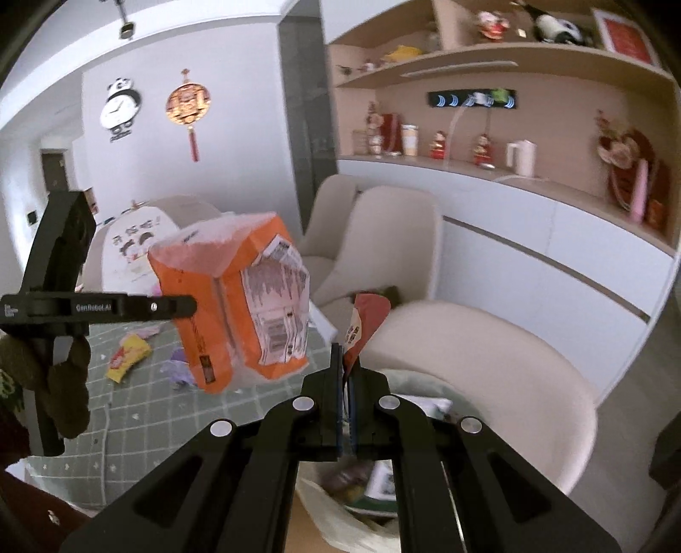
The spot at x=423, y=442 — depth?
About 6.0 cm.
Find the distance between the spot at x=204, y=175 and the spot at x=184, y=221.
About 142.5 cm.
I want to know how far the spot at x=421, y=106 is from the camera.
About 110.3 cm.
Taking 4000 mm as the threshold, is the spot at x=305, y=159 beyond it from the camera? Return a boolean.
False
